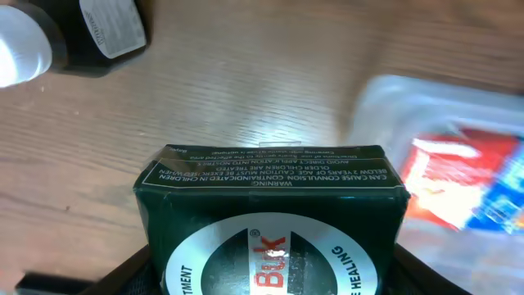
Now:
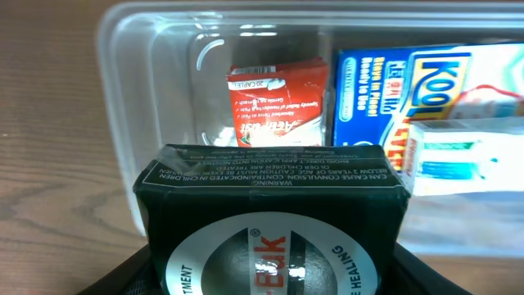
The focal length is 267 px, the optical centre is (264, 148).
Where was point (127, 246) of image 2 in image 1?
hidden
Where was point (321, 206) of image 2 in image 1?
on the gripper
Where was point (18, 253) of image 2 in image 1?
[118, 234]
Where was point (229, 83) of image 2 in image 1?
[418, 141]
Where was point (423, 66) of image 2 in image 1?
out of view
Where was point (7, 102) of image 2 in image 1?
[154, 105]
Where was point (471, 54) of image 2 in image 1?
out of view
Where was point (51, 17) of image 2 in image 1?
[229, 33]
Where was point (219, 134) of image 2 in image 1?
hidden
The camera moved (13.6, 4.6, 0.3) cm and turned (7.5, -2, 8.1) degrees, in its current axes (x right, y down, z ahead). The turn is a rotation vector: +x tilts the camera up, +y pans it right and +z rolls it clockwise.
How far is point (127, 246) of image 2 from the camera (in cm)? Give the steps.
Match in image 1: hidden, so can't triangulate
Depth by eye ≈ 29.0 cm
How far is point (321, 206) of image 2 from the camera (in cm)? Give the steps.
Match in image 1: it moves with the camera, so can't triangulate
Depth by eye ≈ 5.9 cm
